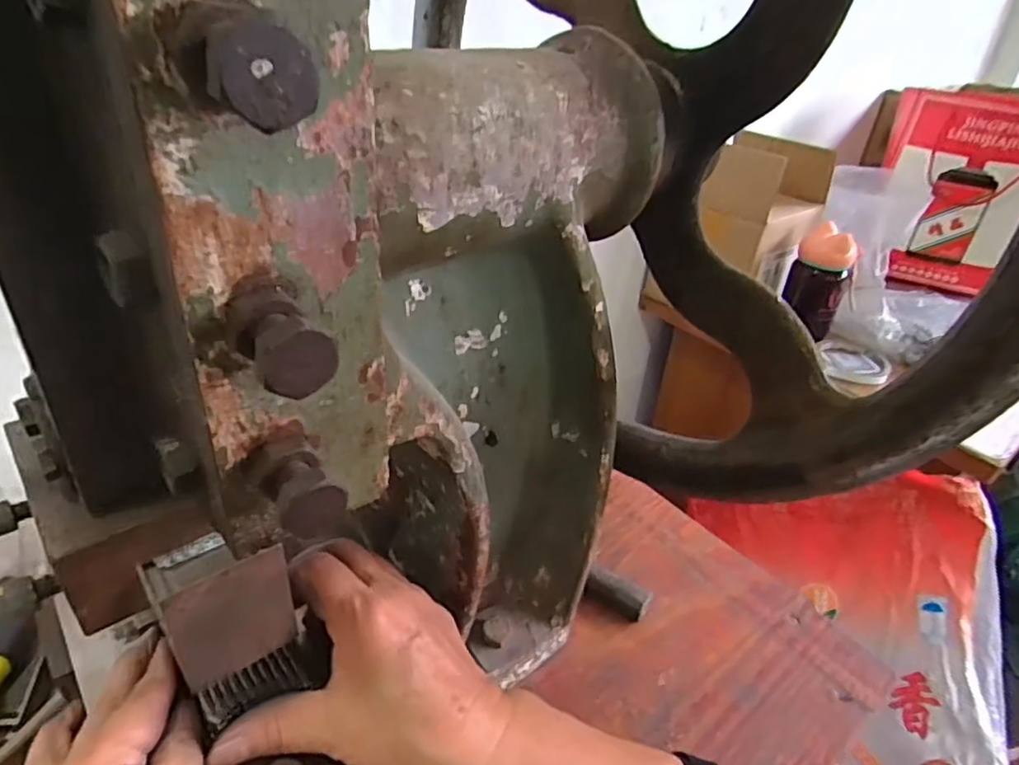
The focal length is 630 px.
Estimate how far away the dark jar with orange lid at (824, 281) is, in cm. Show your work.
Edge pixels: (850, 234), (809, 331)
True size ≈ 13.8 cm
Size in the image = √((850 − 809)² + (331 − 234)²) = 105 px
Depth = focal length × true size ÷ size in the image = 630 × 13.8 ÷ 105 = 82.8 cm
